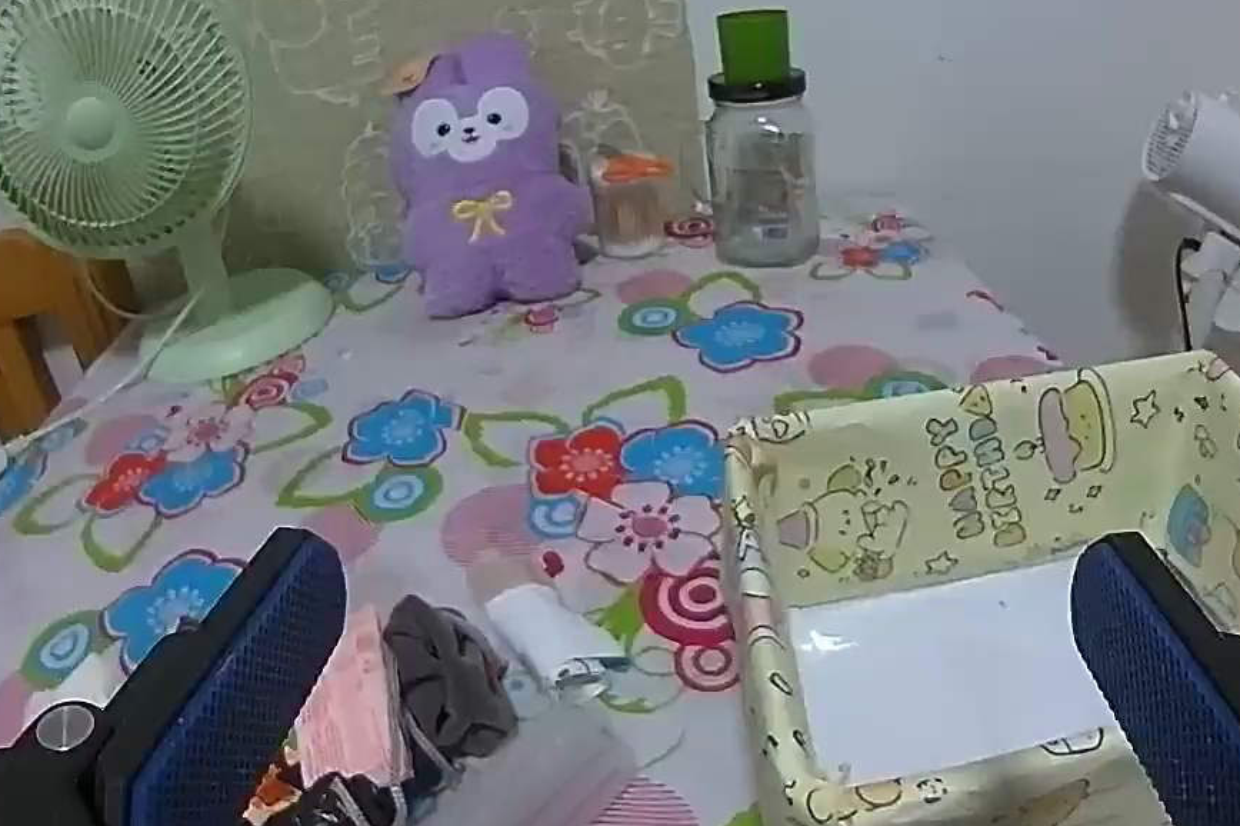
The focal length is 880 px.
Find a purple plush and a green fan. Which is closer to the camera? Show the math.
Purple plush: at (495, 215), depth ≈ 61.9 cm
Green fan: at (106, 66), depth ≈ 44.6 cm
Comparison: 44.6 < 61.9
Answer: green fan
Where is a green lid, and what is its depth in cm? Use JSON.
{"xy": [756, 40], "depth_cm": 60.2}
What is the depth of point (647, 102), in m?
0.743
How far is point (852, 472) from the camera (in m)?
0.301
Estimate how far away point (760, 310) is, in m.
0.594
